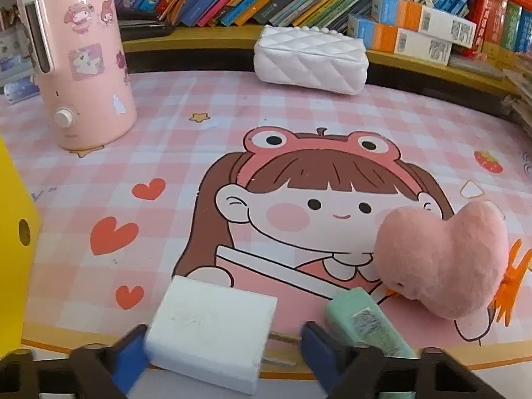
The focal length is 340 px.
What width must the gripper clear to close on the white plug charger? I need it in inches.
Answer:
It's about 2.0 inches across.
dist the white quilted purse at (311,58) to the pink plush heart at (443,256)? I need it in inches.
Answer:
Roughly 10.1 inches in a straight line.
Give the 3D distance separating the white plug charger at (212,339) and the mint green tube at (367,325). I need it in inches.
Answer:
Just about 2.8 inches.
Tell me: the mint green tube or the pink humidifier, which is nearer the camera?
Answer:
The mint green tube is closest.
